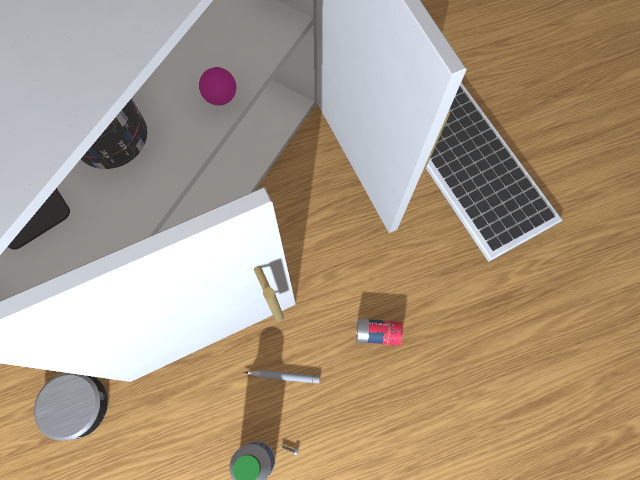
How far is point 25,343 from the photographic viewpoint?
1.334 ft

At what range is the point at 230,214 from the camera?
37.3cm

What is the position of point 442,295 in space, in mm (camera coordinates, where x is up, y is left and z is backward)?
(-80, -178, -752)

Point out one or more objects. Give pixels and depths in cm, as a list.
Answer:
- battery (379, 332): 70.3 cm
- pen (286, 376): 70.7 cm

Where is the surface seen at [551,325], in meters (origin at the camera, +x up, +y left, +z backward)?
(-0.122, -0.330, -0.739)

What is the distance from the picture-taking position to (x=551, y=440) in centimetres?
69.2

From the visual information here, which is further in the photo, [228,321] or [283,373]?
[283,373]

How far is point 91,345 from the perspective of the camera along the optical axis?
1.598ft

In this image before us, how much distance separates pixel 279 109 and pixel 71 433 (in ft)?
1.801

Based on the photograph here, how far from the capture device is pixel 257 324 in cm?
73.9

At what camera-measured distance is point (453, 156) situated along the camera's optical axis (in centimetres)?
80.3

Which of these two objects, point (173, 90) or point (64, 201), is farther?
point (173, 90)

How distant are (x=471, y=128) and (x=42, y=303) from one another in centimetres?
66.8

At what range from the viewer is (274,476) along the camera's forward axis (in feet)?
2.223

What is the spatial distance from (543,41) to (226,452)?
2.714 feet

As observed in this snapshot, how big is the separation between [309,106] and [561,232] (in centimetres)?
43.5

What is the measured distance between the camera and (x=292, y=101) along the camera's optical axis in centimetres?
83.9
